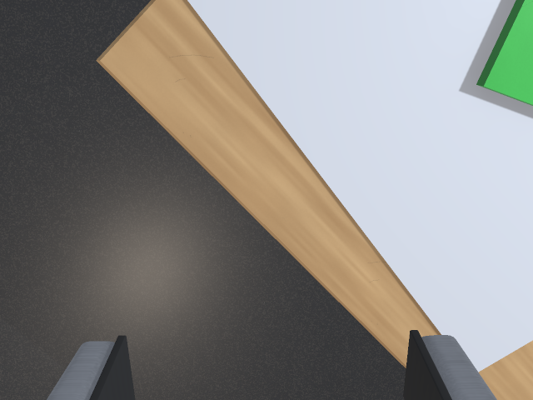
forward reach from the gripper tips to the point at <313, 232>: 18.6 centimetres
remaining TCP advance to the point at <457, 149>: 18.5 centimetres
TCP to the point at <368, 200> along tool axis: 18.4 centimetres
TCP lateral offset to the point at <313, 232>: right 2.8 centimetres
